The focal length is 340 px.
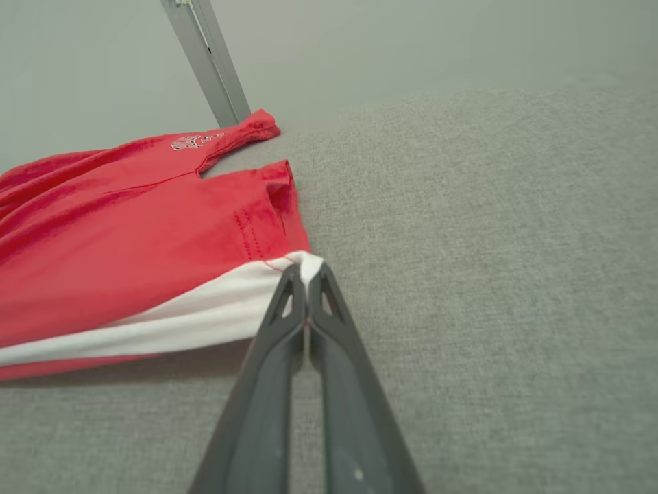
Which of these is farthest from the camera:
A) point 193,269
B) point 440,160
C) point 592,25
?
point 592,25

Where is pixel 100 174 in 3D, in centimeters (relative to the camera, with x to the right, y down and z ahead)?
(-20.1, -6.4, 27.6)

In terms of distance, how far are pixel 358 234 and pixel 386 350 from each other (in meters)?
0.067

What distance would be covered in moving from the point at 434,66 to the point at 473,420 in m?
0.593

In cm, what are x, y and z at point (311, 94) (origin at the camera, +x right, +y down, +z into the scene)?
(-3.1, -27.5, 60.6)

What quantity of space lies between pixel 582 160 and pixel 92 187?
13.62 inches

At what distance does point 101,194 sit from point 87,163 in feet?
0.238

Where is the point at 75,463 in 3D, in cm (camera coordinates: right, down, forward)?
(-10.4, 9.0, 12.6)

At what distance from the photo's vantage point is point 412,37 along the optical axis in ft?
1.783

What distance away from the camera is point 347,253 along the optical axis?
175 millimetres

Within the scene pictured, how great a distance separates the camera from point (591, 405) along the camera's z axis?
0.370 feet

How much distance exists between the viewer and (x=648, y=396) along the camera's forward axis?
111 millimetres

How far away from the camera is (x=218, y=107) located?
0.623 metres

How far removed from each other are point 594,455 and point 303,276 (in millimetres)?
101

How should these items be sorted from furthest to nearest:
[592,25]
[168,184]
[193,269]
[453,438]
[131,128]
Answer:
1. [131,128]
2. [592,25]
3. [168,184]
4. [193,269]
5. [453,438]

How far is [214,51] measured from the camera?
0.556 meters

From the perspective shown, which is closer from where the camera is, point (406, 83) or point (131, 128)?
point (406, 83)

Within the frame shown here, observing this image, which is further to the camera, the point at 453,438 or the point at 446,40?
the point at 446,40

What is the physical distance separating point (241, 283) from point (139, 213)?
136 millimetres

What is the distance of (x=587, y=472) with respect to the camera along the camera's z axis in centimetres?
10.2

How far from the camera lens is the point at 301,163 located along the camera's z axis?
251mm

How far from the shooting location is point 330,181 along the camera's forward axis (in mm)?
225

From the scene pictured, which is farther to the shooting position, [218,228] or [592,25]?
[592,25]
